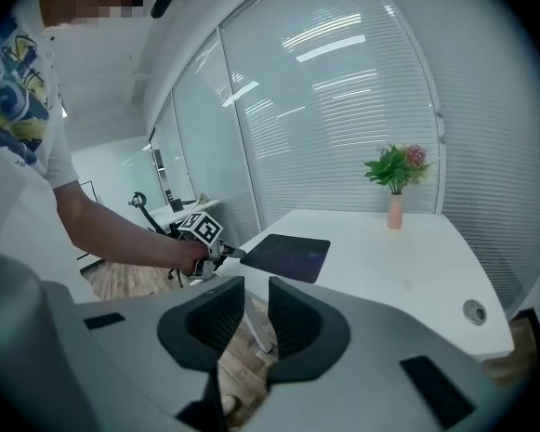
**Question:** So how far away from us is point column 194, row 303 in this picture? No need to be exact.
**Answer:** ~6 centimetres

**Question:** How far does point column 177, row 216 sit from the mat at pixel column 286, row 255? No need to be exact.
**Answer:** ~119 centimetres

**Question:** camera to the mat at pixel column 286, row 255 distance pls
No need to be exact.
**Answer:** ~48 centimetres

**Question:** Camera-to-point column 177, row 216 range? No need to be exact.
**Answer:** ~119 centimetres

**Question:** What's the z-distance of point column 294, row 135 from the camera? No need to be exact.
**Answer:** ~75 centimetres

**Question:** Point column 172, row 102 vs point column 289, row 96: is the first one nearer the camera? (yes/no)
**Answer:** no

